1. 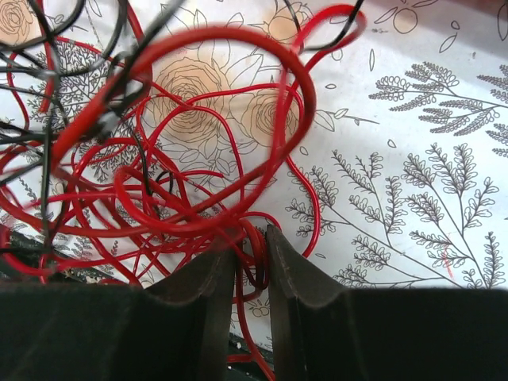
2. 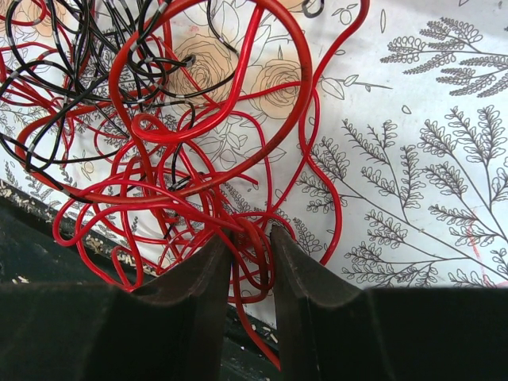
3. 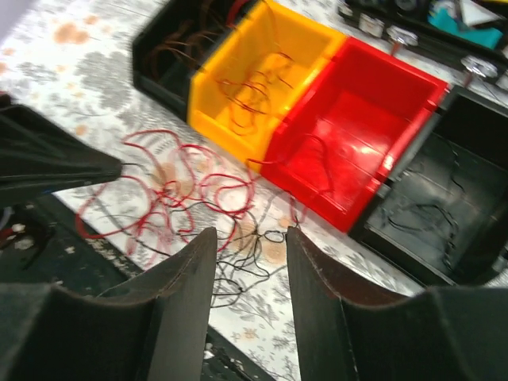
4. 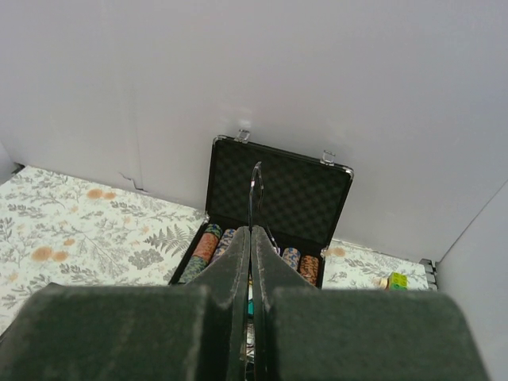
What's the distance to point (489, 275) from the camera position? The camera is 59.3 centimeters from point (489, 275).
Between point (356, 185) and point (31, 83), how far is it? About 77.5 centimeters.
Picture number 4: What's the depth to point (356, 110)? Around 58.8 centimeters.
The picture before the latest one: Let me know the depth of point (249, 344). Somewhere near 35.2 centimeters.
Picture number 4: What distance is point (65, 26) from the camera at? Point (65, 26) sits about 60.5 centimeters away.
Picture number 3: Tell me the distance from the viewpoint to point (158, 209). Depth: 42.1 centimeters.
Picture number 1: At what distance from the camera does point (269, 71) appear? Looks like 13.8 centimeters.
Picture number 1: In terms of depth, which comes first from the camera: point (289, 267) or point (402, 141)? point (289, 267)
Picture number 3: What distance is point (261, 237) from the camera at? The camera is 38.2 centimeters from point (261, 237).
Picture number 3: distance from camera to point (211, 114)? That's 41.9 centimeters.
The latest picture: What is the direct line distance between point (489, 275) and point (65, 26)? I'd say 95.6 centimeters.
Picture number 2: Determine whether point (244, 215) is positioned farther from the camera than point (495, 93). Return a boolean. True
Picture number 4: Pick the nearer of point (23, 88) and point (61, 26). Point (61, 26) is the nearer one.
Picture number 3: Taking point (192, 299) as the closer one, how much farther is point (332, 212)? My estimate is 24.1 centimeters.
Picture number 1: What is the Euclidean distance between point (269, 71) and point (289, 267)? 8.9 centimeters
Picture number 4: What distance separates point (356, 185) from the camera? Estimated at 69.2 centimeters.
